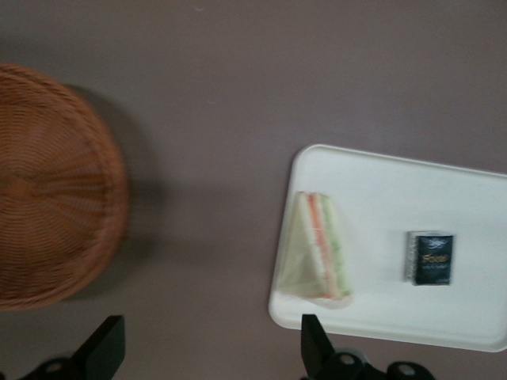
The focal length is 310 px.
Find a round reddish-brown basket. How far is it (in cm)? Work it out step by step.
Position in the image: (64, 197)
Edge pixels: (63, 86), (63, 298)
Span in pixels = 298 - 86 = 212 px
True span: about 25.5 cm
Distance from the camera = focal length * true span / span in pixels = 310 * 25.5 / 212 = 37.3 cm
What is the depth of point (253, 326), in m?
0.45
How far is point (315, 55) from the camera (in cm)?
41.2
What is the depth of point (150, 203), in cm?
42.4
